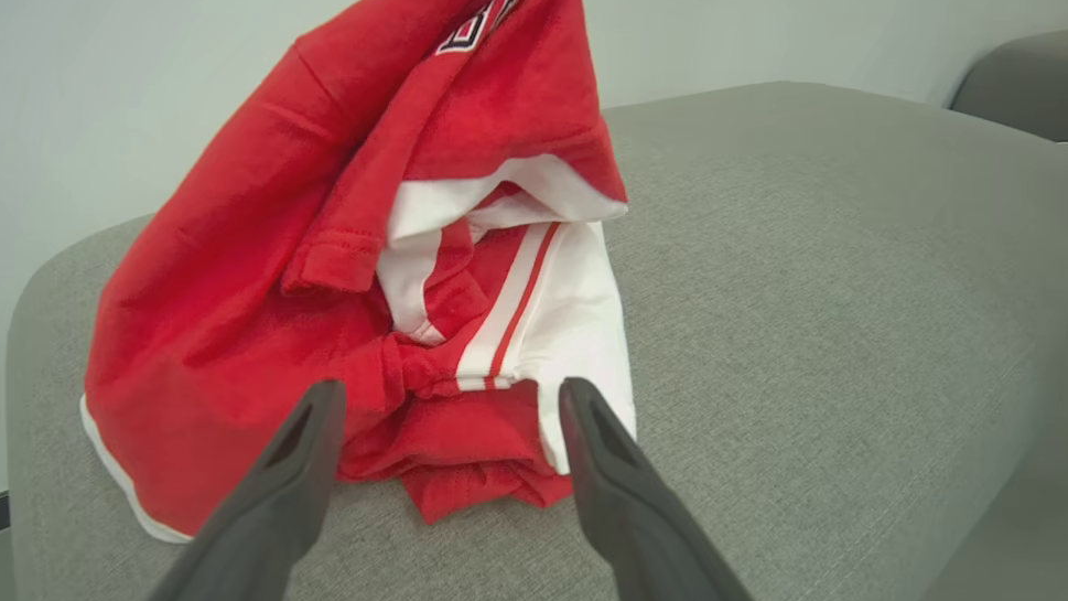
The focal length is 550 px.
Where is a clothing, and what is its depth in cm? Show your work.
Pixel: (367, 253)
Edge pixels: (332, 20), (366, 478)
Span in the image = √((366 − 332)² + (478 − 20)²) = 459 px
Real span ≈ 13.6 cm
Depth = focal length × real span / span in the image = 550 × 13.6 / 459 = 16.3 cm
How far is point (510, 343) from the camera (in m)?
0.170
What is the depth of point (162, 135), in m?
0.470
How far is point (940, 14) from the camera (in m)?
0.894
